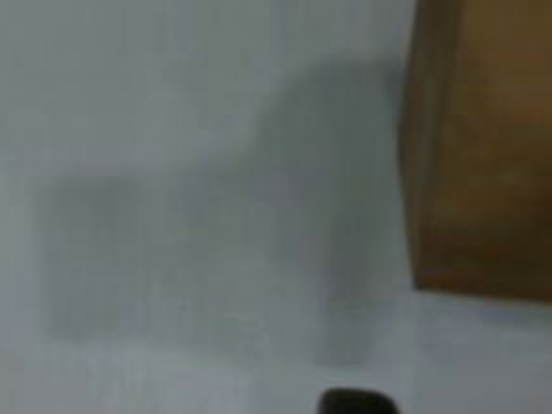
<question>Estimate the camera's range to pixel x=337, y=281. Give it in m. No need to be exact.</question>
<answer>0.14 m.</answer>
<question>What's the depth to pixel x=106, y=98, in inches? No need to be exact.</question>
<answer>Close to 5 in.</answer>
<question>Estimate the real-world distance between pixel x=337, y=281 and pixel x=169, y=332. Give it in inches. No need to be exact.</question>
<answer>Straight line: 1 in.</answer>
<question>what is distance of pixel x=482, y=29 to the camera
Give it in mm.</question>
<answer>The depth is 96 mm.</answer>
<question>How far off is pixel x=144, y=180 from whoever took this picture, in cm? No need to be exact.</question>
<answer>Depth: 14 cm.</answer>
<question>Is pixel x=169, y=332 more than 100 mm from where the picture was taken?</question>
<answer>Yes</answer>
